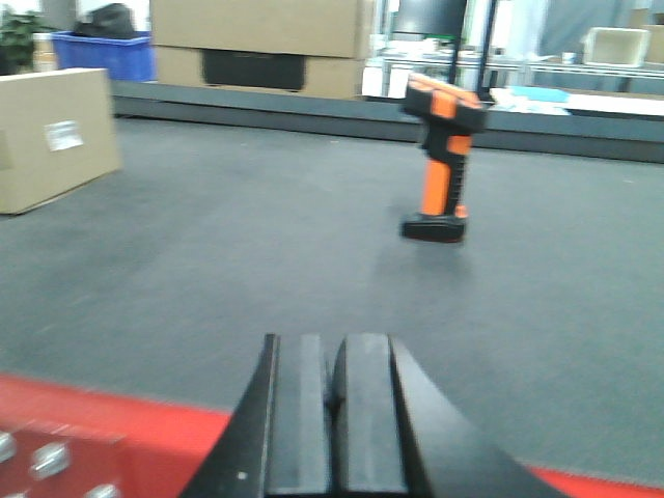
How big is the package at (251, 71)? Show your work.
Physical size: about 47.5 cm
Opposite edges: (158, 64), (361, 80)
Apparent size = sqrt((361 - 158)^2 + (80 - 64)^2) = 204 px
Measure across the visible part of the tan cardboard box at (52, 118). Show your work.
Physical size: about 15.2 cm
Opposite edges: (48, 72), (60, 193)
Apparent size = sqrt((60 - 48)^2 + (193 - 72)^2) = 122 px
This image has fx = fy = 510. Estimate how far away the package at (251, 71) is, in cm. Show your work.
Depth = focal length * physical size / apparent size = 510 * 47.5 / 204 = 118.8 cm
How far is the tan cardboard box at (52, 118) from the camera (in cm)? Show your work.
Depth = focal length * physical size / apparent size = 510 * 15.2 / 122 = 63.5 cm
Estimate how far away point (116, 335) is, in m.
0.397
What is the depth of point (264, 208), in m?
0.681
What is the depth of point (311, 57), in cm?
113.5
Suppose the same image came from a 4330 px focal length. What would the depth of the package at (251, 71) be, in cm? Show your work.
Depth = focal length * physical size / apparent size = 4330 * 47.5 / 204 = 1008.2 cm
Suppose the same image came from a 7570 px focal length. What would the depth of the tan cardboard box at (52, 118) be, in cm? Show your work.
Depth = focal length * physical size / apparent size = 7570 * 15.2 / 122 = 943.1 cm
